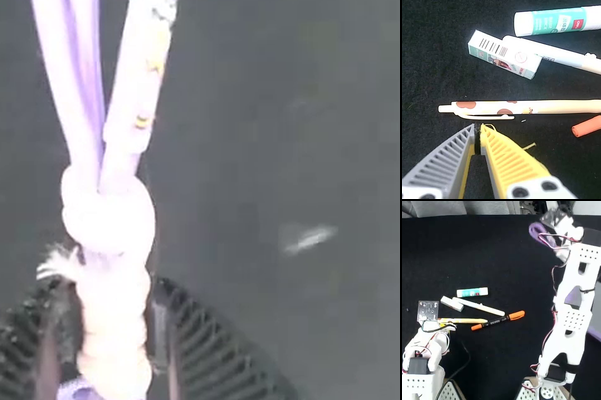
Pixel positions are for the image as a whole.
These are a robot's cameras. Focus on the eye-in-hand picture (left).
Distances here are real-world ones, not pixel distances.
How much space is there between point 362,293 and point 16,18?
194mm

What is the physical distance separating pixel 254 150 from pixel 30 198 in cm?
9.3

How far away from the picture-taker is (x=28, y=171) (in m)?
0.207

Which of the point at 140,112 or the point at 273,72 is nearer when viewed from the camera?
the point at 140,112

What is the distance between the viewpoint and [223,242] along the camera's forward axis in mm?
243

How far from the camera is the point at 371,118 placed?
0.844 ft

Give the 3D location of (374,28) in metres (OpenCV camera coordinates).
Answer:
(0.072, -0.071, 0.248)

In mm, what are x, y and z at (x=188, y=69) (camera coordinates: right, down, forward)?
(-5, -50, 222)

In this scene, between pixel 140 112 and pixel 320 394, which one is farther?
pixel 320 394

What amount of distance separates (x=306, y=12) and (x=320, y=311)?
131 millimetres

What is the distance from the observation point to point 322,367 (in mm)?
277

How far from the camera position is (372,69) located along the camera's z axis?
0.252 metres

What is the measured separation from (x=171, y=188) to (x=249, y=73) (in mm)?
55

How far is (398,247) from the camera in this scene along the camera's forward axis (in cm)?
27.8

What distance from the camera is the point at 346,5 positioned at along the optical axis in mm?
241

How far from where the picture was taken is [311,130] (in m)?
0.247
